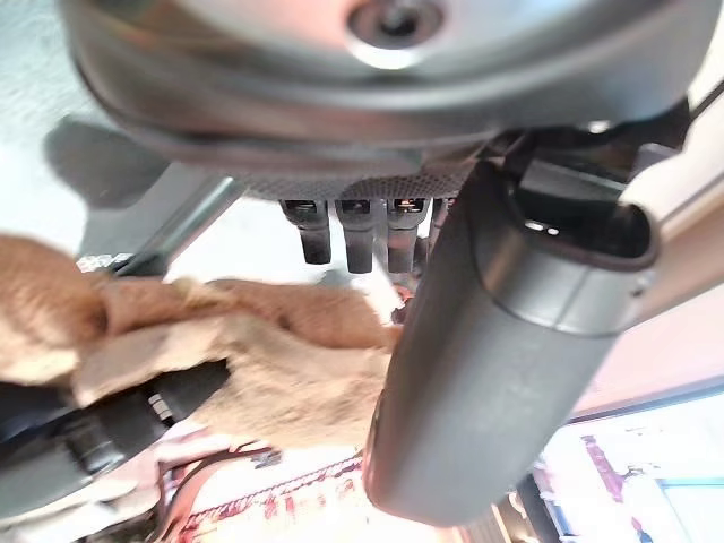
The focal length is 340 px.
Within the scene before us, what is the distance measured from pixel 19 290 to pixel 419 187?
17.8 cm

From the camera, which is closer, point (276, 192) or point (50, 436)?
point (276, 192)

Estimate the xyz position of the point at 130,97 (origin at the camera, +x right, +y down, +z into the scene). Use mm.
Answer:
(-40, -30, 55)

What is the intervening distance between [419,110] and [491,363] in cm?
4.8

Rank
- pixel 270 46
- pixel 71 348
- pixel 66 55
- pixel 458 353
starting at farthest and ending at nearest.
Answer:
1. pixel 66 55
2. pixel 71 348
3. pixel 458 353
4. pixel 270 46

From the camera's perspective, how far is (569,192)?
60mm

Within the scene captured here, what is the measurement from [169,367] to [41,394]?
56mm

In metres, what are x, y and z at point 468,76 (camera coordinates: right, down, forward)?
(0.013, -0.029, 0.048)

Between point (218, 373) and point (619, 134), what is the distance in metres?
0.184

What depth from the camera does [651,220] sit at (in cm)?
6.4

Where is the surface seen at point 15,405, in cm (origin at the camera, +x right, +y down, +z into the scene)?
(-16.9, 5.6, 15.6)

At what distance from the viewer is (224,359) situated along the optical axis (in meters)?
0.177

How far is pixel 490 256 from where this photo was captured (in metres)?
0.061

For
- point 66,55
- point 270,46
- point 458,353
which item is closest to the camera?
point 270,46

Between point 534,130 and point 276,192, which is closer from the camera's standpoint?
point 534,130

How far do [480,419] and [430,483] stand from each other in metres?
0.031

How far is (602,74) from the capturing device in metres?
0.047

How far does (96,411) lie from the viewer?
0.550 ft

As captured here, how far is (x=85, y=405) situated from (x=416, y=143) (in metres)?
0.201

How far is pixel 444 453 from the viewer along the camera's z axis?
0.277ft

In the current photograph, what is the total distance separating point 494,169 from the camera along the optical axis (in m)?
0.064

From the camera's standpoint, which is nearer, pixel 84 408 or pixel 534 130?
pixel 534 130

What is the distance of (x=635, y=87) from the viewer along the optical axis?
49mm
